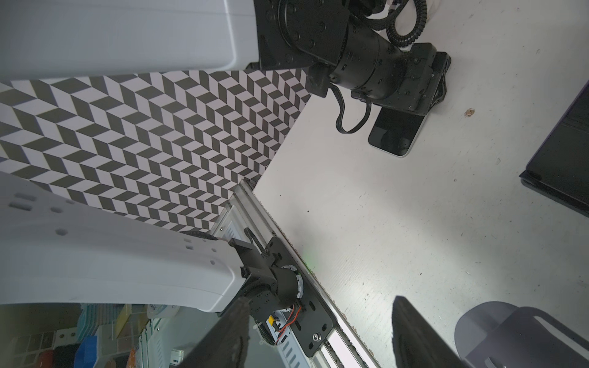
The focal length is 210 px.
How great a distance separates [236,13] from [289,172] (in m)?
0.339

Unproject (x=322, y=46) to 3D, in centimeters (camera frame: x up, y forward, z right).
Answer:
(10.6, 15.9, 0.9)

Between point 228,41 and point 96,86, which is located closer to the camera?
point 228,41

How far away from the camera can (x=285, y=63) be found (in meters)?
0.153

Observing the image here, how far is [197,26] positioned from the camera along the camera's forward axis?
0.114 metres

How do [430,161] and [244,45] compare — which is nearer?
[244,45]

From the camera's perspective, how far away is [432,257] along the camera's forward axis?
259mm

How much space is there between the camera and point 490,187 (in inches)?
9.57

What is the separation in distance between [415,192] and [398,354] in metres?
0.243

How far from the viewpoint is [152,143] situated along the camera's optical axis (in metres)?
0.400

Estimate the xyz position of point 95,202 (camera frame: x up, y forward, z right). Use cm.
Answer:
(-1.6, 39.7, -41.6)

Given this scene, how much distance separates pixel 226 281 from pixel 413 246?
23.5 cm

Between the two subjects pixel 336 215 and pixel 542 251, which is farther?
pixel 336 215

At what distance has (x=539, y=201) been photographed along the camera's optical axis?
0.710ft

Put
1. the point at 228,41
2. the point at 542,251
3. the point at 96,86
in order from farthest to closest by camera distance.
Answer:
1. the point at 96,86
2. the point at 542,251
3. the point at 228,41

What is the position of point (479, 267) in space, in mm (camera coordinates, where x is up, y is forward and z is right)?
(-78, 231, 188)

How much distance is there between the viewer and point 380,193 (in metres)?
0.319

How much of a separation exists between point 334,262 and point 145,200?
1.389ft

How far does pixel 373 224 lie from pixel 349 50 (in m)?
0.219

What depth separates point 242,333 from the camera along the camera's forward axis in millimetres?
81

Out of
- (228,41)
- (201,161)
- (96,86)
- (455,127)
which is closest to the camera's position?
(228,41)

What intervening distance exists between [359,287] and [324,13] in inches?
11.83

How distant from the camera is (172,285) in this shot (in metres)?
0.190
